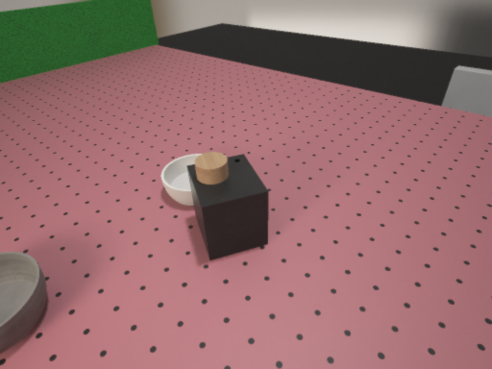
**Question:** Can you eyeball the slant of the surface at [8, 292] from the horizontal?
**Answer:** Approx. 0 degrees.

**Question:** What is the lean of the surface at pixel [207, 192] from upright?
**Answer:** Approx. 90 degrees.

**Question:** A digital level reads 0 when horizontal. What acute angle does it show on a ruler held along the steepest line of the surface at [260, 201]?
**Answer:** Approx. 90 degrees.

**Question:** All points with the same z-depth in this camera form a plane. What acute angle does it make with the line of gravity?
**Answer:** Approx. 36 degrees.

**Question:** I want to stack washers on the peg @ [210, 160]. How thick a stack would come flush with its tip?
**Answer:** Approx. 2 cm.

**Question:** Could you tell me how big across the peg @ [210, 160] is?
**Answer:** Approx. 3 cm.

